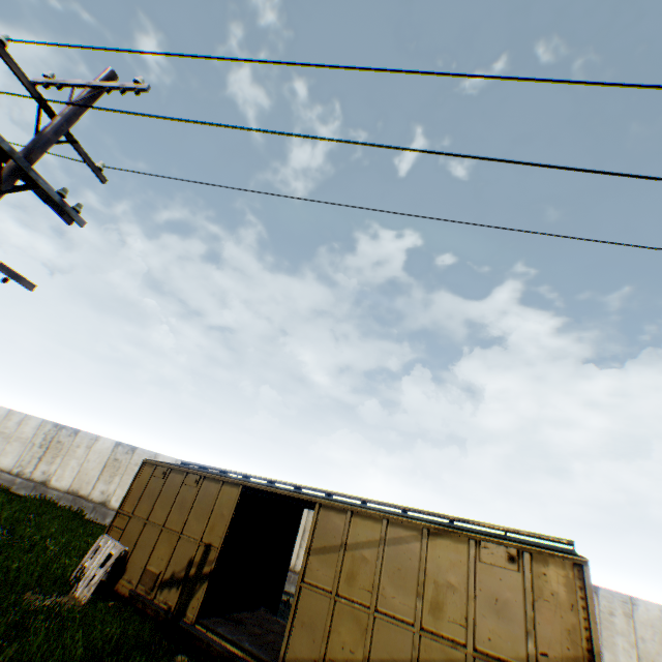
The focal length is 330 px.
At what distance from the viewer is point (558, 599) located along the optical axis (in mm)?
5191

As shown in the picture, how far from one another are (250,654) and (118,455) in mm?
14418

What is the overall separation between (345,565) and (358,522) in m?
0.82

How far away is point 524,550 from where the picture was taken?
5.66m

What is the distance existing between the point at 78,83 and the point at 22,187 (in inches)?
88.4

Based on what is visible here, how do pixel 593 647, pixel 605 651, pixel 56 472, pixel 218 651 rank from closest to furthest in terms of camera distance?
1. pixel 593 647
2. pixel 218 651
3. pixel 605 651
4. pixel 56 472

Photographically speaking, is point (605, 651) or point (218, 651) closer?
point (218, 651)

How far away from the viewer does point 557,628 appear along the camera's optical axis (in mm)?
5027

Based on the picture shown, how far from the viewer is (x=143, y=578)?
29.8ft

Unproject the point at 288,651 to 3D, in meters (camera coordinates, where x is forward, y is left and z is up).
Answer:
(6.54, 0.85, -6.32)

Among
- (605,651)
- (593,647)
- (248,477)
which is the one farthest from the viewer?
(605,651)

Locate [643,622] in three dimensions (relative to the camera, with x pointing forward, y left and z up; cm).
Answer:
(1293, -1222, -1137)

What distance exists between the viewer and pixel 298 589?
23.1 ft

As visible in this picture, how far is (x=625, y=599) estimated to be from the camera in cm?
1328

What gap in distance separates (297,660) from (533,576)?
15.4 feet

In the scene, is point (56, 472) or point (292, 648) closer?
point (292, 648)

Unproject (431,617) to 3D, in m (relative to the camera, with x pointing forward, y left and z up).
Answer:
(5.79, -1.77, -5.01)

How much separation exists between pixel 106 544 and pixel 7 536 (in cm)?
382

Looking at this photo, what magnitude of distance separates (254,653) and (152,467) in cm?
699

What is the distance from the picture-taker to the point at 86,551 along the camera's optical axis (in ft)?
37.9

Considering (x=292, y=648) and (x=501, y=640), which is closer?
(x=501, y=640)

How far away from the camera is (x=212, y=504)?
940cm

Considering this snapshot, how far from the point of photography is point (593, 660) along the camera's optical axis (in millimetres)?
4688
